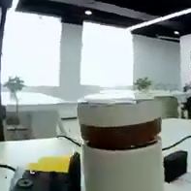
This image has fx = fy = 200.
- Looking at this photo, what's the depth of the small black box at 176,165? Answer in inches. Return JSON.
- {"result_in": 16.6}
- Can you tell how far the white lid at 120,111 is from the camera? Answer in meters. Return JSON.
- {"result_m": 0.122}
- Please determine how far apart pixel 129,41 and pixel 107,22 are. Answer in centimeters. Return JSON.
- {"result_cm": 92.1}
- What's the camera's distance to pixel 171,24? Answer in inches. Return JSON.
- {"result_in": 219.5}
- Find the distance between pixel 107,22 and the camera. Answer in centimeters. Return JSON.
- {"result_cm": 572.6}
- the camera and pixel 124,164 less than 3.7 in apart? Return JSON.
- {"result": false}
